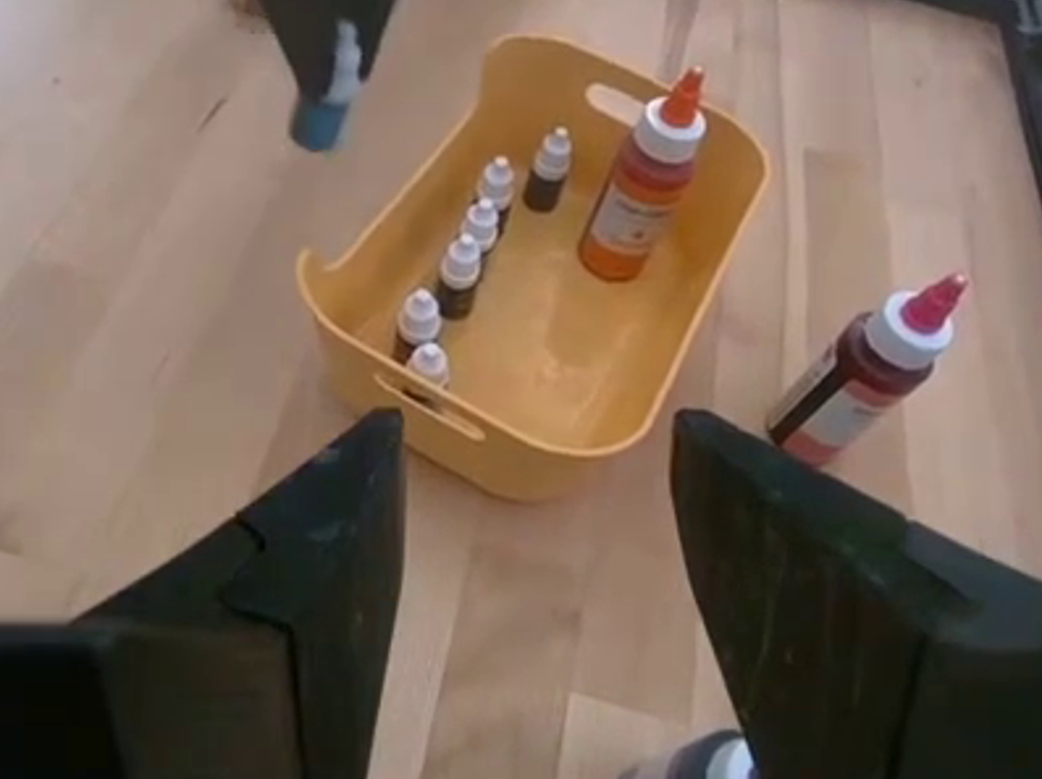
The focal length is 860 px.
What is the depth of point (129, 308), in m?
0.391
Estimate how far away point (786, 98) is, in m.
0.543
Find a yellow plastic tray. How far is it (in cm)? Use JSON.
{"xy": [568, 344], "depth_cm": 40.4}
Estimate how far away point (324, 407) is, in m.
0.375
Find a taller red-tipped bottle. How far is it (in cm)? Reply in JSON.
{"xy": [872, 368], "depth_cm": 33.2}
